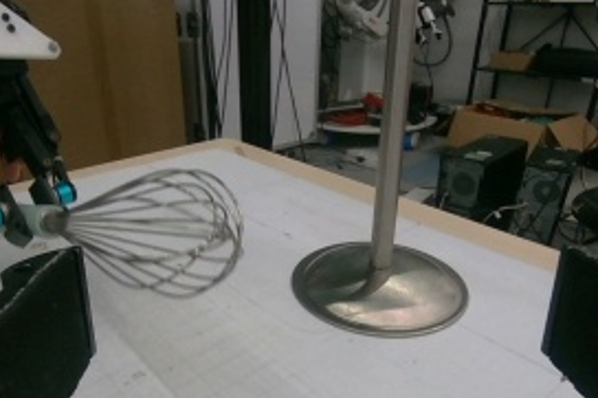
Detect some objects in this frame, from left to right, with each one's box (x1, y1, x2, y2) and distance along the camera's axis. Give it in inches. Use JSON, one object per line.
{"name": "black computer tower", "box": [435, 136, 528, 229], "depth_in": 66.1}
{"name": "black computer tower", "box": [508, 147, 580, 244], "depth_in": 65.3}

